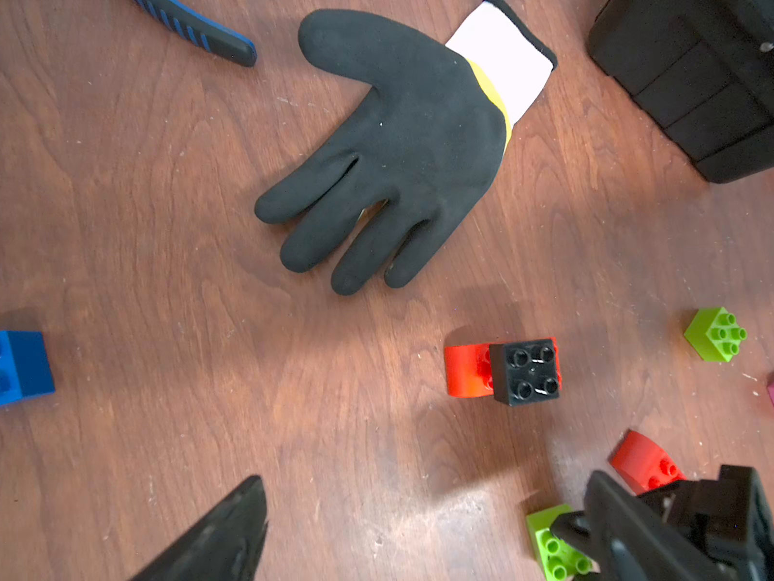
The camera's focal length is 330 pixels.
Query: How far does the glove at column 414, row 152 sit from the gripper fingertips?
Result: 7.6 in
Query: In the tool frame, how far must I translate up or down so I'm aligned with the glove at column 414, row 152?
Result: up: 2.8 in
